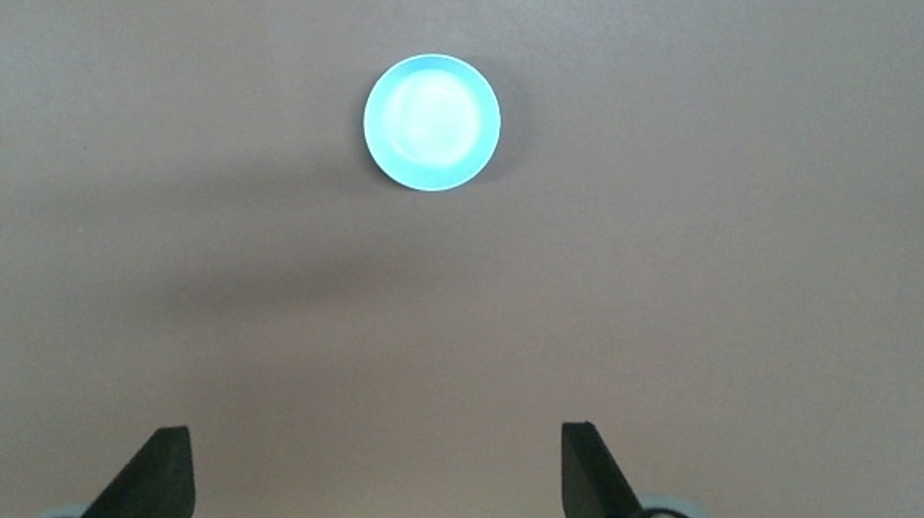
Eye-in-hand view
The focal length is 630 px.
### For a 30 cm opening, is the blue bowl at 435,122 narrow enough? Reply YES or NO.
YES

